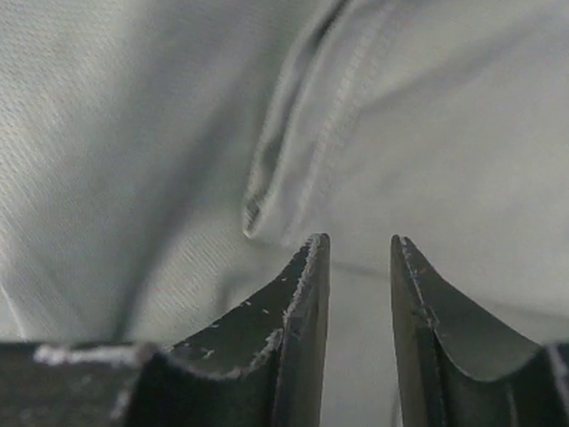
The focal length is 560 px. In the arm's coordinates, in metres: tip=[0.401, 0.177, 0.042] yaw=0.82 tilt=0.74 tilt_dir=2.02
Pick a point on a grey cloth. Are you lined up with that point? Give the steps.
Grey cloth: at (534, 96)
Where the gripper would land if lowered straight down: (326, 218)
Offset right in the picture ≈ 0.075 m
Offset up in the picture ≈ 0.037 m
Picture right, in the arm's axes = (cos(yaw), sin(yaw)) = (cos(0.82), sin(0.82)) = (0.682, 0.731)
Picture up, in the arm's axes = (-sin(yaw), cos(yaw)) = (-0.731, 0.682)
Move = offset right * picture right + offset up * picture up = 0.075 * (0.682, 0.731) + 0.037 * (-0.731, 0.682) = (0.024, 0.080) m
Goal = tip + move = (0.401, 0.177) + (0.024, 0.080) = (0.425, 0.257) m
Distance to move = sqrt(0.024^2 + 0.080^2) = 0.084 m
Lined up (within 0.02 m)? 0.084 >= 0.02, so no
